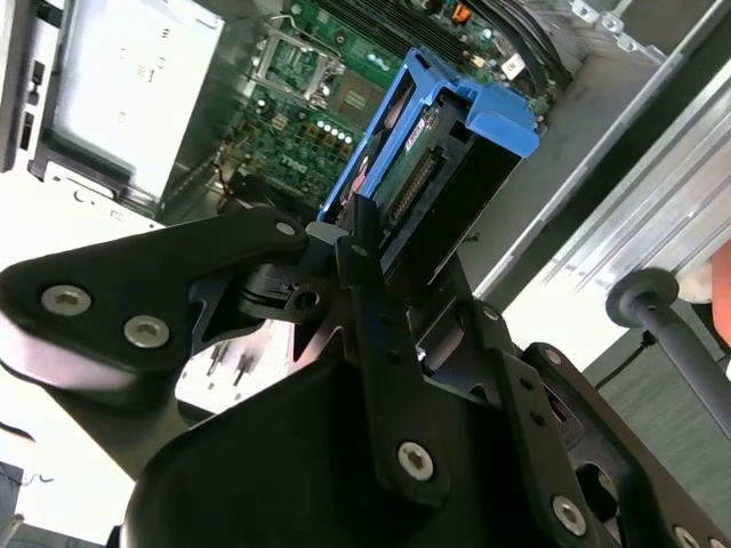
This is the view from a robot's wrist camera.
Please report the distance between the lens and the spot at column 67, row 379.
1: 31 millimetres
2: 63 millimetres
2: 63 millimetres
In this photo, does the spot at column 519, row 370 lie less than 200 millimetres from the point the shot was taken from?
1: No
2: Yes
2: Yes
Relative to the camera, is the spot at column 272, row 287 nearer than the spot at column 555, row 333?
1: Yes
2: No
1: Yes
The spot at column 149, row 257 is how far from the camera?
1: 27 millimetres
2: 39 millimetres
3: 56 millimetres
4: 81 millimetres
4: 81 millimetres
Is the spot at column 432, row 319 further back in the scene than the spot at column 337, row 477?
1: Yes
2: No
1: Yes
